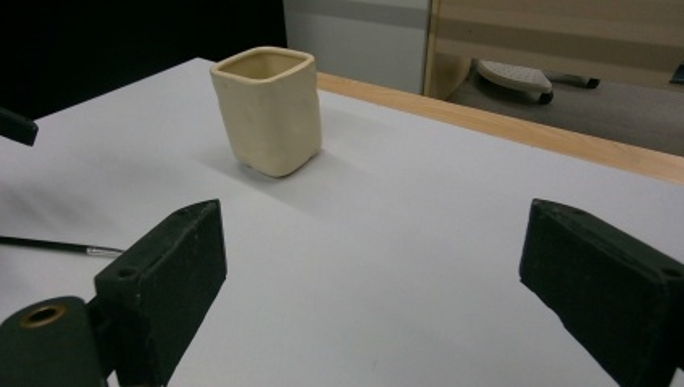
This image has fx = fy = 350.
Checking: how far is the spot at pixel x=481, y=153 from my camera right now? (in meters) 0.379 meters.
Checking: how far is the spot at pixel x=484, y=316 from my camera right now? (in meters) 0.235 meters.
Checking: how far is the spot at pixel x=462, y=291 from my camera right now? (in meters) 0.251 meters.
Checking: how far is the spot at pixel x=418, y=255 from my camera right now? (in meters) 0.279 meters.
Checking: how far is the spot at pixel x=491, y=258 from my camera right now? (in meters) 0.272 meters.
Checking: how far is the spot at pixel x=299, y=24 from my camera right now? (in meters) 1.711 meters.
